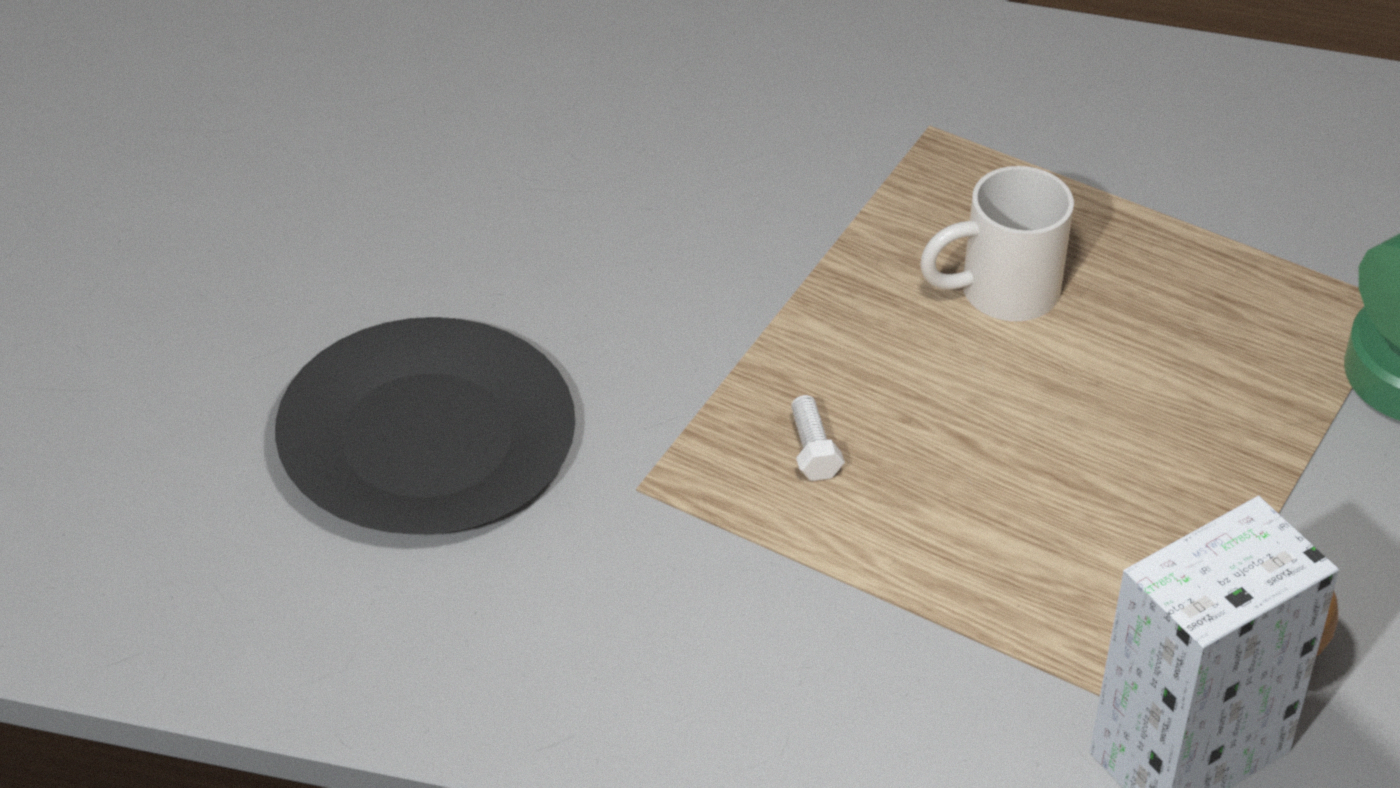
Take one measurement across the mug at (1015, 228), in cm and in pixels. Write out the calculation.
Physical span ≈ 10.0 cm
Edges: (974, 306), (1046, 172)
Apparent span = √((1046 − 974)² + (306 − 172)²) = 152 px
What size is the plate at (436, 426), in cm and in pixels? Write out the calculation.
Physical span ≈ 18.8 cm
Edges: (275, 426), (574, 426)
Apparent span = 574 − 275 = 299 px
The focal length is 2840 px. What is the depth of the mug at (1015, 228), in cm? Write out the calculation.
Depth = focal length × physical span / apparent span = 2840 × 10.0 / 152 = 186.8 cm
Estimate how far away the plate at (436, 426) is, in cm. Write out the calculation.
Depth = focal length × physical span / apparent span = 2840 × 18.8 / 299 = 178.6 cm
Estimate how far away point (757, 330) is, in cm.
187.1
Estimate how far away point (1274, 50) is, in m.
2.083
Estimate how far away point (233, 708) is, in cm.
164.7
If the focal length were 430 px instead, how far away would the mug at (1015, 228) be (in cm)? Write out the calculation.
Depth = focal length × physical span / apparent span = 430 × 10.0 / 152 = 28.3 cm
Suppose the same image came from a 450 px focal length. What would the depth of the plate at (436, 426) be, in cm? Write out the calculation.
Depth = focal length × physical span / apparent span = 450 × 18.8 / 299 = 28.3 cm
